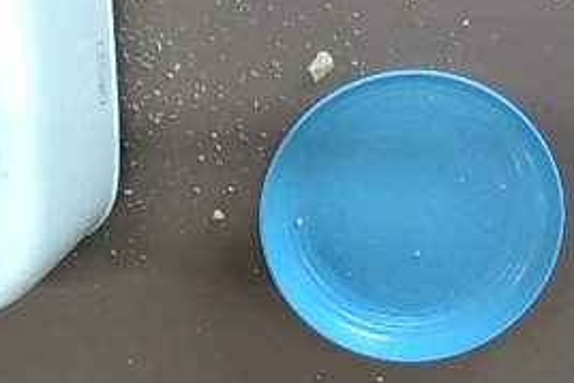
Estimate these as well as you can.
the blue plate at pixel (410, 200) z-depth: 55.4 centimeters
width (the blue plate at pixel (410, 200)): 19.7 centimeters
